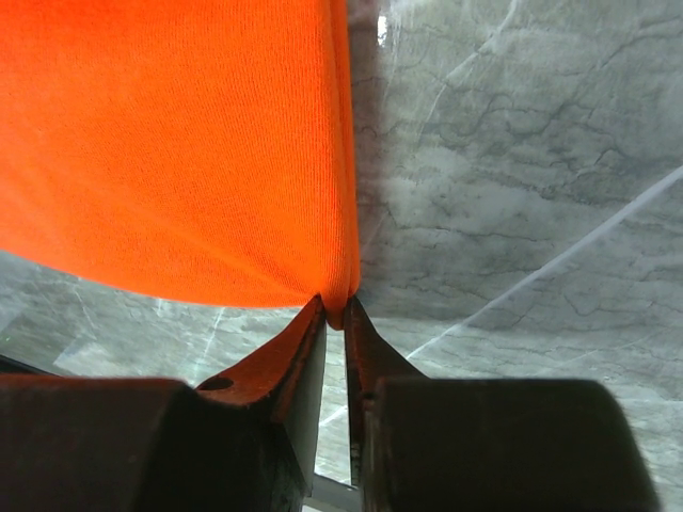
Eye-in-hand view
**Less than 70 millimeters from the camera: is that where the point at x=602, y=307 is? Yes or no?**
No.

**whats closer to the camera the point at x=159, y=354 or the point at x=462, y=105**
The point at x=462, y=105.

**Is the point at x=31, y=234 farther from the camera than the point at x=111, y=342, or is it the other way around?**
The point at x=111, y=342.

